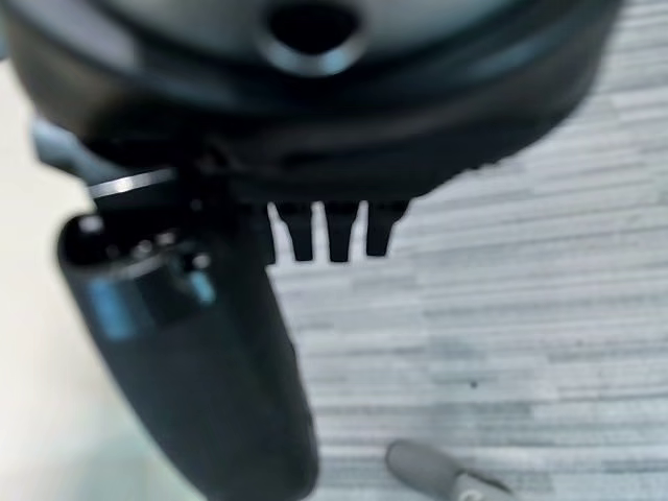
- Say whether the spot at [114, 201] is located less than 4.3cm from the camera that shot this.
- no
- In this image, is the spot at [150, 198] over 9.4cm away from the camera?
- no
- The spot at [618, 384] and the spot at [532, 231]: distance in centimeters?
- approximately 30.9cm
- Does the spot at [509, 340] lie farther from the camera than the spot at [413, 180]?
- yes
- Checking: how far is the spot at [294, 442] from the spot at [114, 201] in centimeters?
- approximately 7.6cm
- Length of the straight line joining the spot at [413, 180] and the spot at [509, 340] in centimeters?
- approximately 63.7cm
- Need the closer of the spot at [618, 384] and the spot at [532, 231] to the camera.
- the spot at [618, 384]
